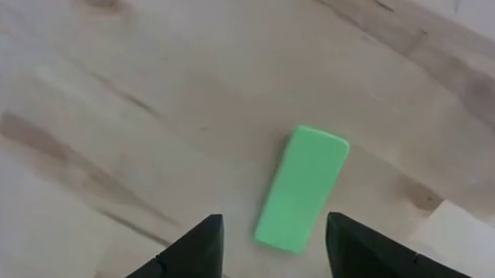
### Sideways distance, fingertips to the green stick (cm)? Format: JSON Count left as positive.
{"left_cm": -1.0}

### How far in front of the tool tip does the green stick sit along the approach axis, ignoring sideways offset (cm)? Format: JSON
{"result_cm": 2.7}

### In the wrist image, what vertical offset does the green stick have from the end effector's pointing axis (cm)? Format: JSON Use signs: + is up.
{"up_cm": 0.4}

